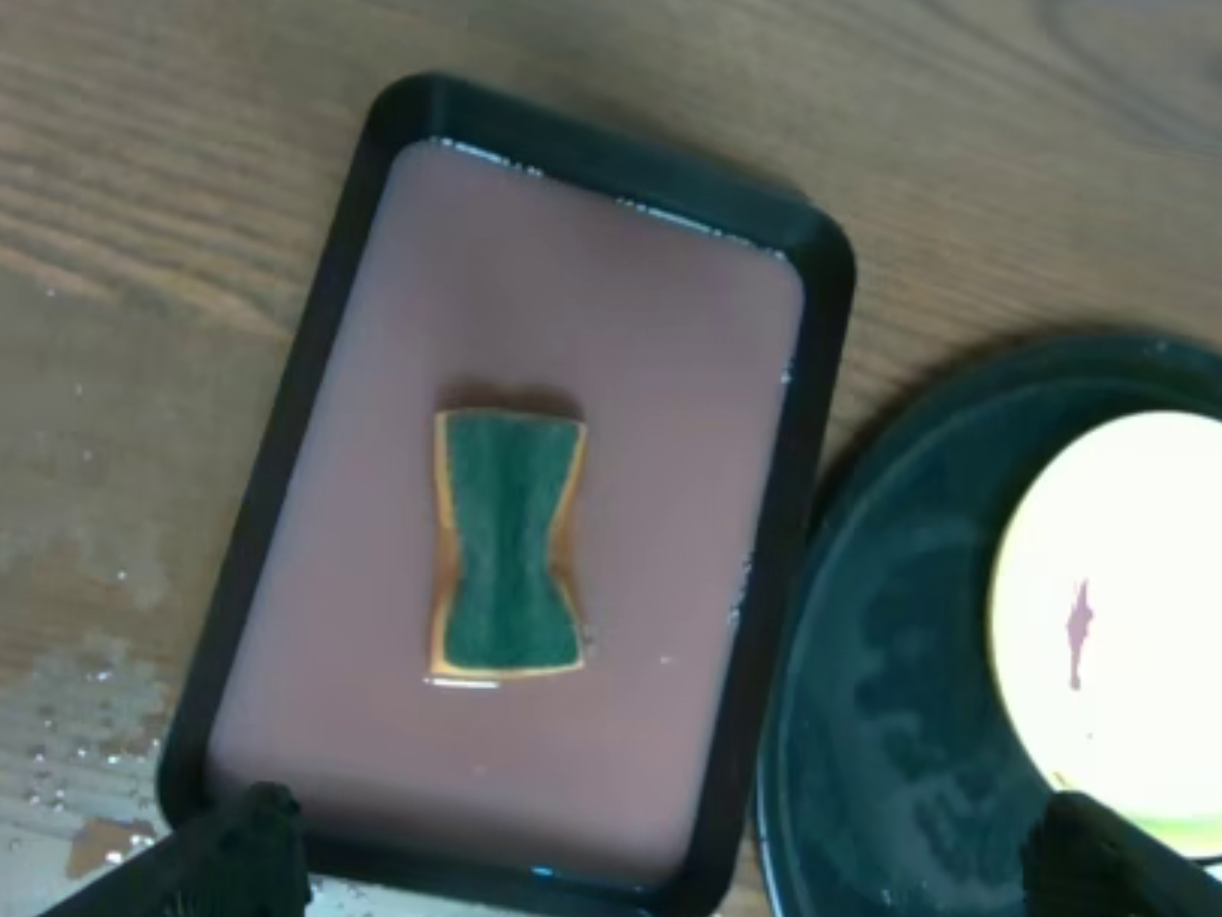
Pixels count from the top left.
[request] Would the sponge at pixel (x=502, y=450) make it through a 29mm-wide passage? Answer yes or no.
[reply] No.
